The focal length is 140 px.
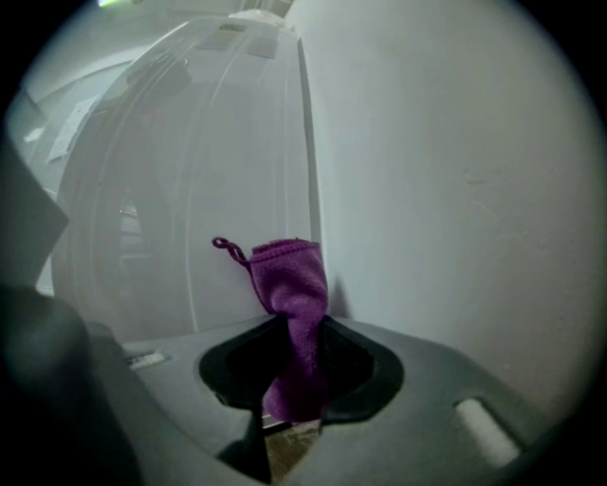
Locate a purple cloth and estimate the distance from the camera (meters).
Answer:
(289,305), 0.097 meters

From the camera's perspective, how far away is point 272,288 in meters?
0.102

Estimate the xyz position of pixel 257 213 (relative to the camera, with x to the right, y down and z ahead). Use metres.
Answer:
(-0.041, -0.027, 0.122)

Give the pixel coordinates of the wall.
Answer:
(455, 172)

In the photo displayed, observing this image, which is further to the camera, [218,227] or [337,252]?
[337,252]

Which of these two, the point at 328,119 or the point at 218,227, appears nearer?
the point at 218,227

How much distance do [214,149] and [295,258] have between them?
0.123m

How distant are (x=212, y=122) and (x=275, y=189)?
0.313ft

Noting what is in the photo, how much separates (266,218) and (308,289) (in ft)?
0.233

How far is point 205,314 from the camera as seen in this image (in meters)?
0.098

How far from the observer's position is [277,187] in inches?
5.15

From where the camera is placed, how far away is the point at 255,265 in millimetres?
103

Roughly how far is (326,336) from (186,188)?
0.502ft

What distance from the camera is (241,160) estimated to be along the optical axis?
115 millimetres

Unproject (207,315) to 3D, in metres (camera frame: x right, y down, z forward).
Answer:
(-0.081, 0.060, 0.099)

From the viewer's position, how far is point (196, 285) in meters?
0.097

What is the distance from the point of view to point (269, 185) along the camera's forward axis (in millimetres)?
128

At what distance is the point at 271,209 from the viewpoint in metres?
0.128
